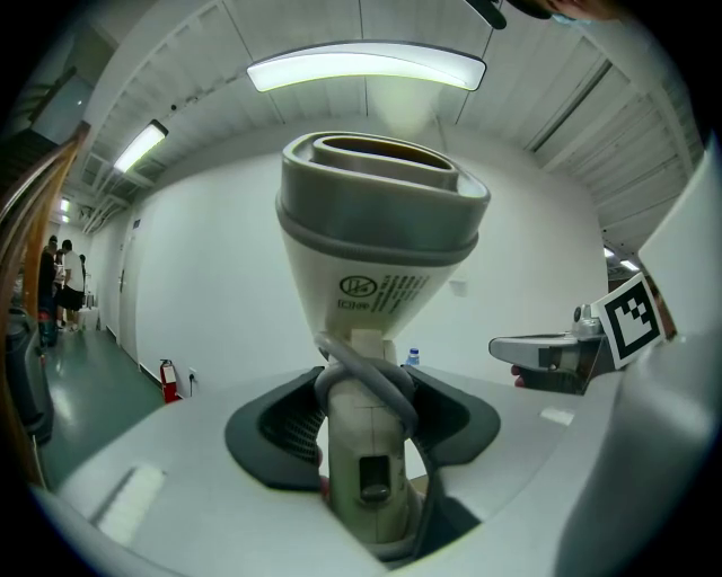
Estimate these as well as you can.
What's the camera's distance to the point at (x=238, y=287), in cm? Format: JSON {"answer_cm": 98.8}
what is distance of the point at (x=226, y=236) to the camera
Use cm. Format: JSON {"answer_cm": 104.0}
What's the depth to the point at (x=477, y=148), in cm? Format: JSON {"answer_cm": 95.0}
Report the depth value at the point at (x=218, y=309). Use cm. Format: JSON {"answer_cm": 99.1}
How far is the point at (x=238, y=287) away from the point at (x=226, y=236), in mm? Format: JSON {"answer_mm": 429}
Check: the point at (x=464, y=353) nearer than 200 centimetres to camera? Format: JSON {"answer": true}
